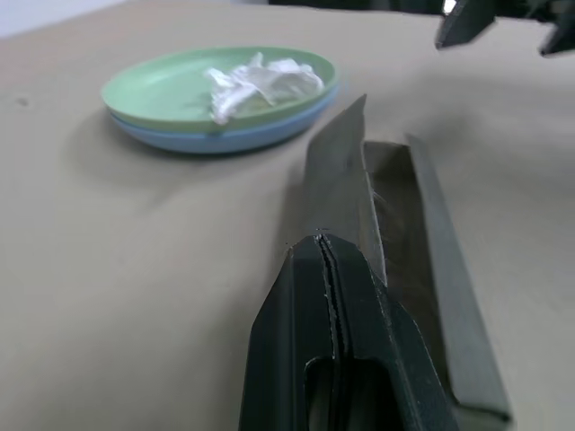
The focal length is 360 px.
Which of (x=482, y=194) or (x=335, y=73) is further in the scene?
(x=335, y=73)

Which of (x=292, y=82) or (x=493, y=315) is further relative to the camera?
(x=292, y=82)

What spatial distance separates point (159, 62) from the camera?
33.8 centimetres

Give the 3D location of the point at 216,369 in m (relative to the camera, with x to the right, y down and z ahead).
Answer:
(-0.027, 0.060, 0.137)

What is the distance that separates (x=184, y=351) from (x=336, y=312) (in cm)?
10.1

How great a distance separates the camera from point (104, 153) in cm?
26.6

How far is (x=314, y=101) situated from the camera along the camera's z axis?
0.824 feet

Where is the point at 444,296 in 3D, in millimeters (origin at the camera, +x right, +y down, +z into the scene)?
(54, 27, 119)

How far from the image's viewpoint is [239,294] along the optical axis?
0.16 metres

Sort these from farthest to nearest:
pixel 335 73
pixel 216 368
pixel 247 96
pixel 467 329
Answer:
pixel 335 73
pixel 247 96
pixel 216 368
pixel 467 329

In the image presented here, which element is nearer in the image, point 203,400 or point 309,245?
point 309,245

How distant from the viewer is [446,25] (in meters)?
0.20

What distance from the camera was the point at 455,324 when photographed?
11.3cm

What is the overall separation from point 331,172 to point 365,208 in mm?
41

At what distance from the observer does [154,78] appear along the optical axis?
33.0cm

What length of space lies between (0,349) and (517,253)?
24.3cm

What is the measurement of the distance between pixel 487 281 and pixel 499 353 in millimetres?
38

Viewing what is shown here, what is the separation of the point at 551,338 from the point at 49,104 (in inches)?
16.82

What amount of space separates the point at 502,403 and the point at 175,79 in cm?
34.7

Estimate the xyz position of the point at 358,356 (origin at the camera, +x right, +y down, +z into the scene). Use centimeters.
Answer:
(1.2, 2.3, 5.7)

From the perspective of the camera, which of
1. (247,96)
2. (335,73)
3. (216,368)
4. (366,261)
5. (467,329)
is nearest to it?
(366,261)

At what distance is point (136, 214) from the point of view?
211mm

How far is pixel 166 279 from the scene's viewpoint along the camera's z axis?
0.17 m
